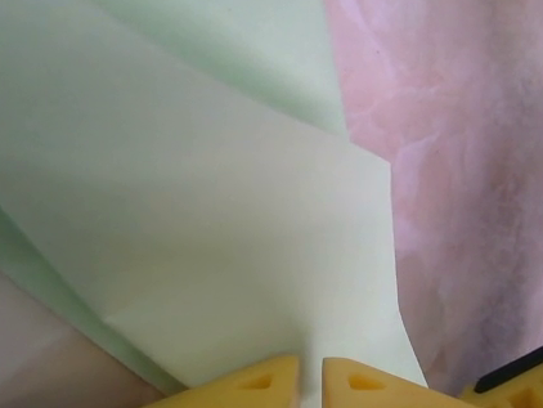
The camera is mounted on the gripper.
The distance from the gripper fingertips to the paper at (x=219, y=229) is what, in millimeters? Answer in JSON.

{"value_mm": 35}

